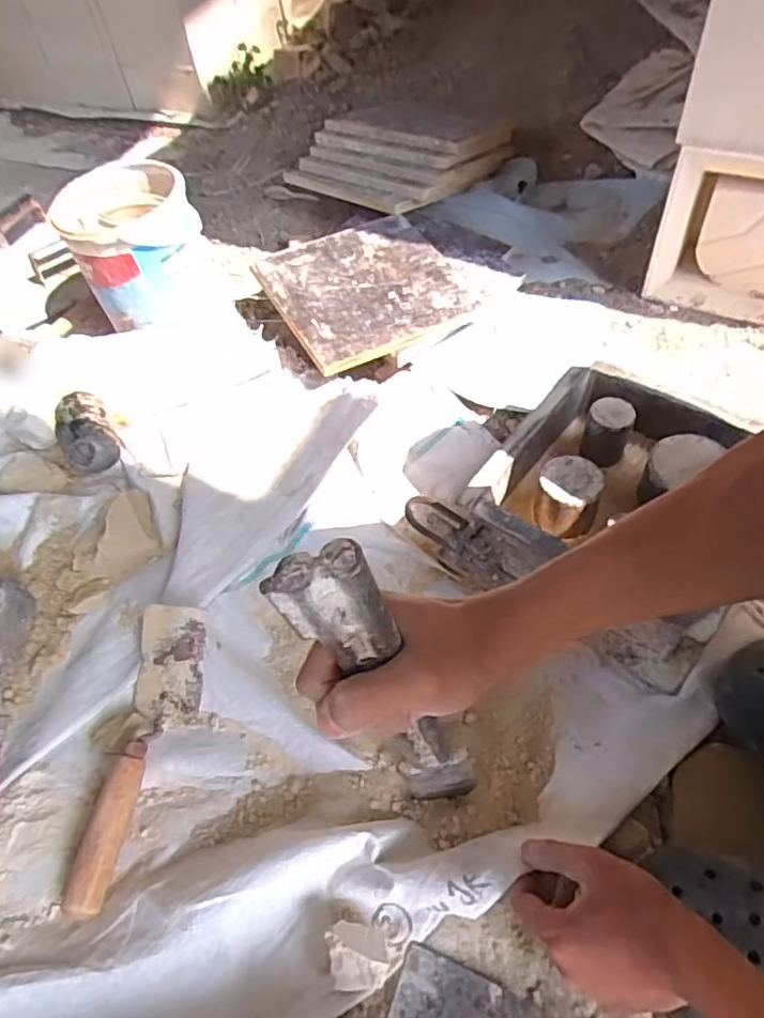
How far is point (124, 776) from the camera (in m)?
0.55
